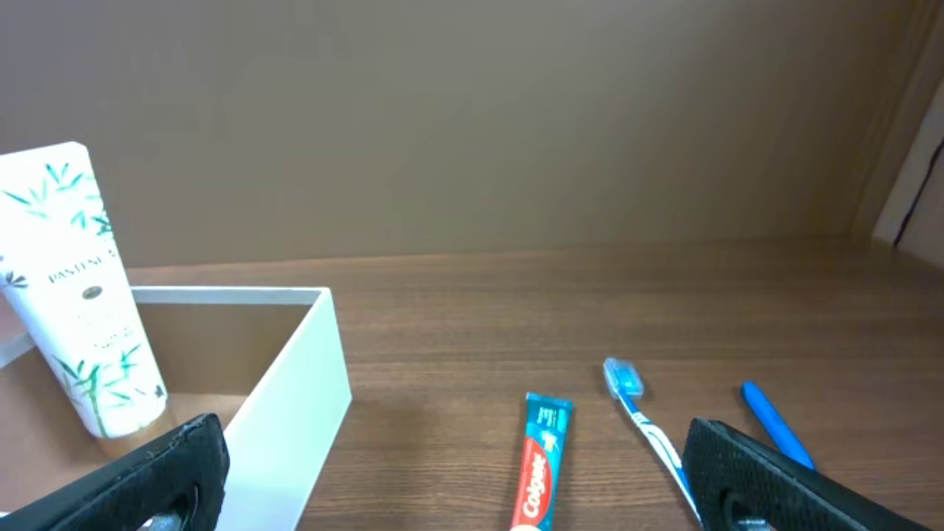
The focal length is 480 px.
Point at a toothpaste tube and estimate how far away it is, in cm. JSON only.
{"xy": [549, 410], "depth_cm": 34.8}
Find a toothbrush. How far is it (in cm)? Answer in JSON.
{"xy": [624, 382], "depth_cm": 37.2}
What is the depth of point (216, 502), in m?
0.090
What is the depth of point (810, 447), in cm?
32.0
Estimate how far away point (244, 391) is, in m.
0.376
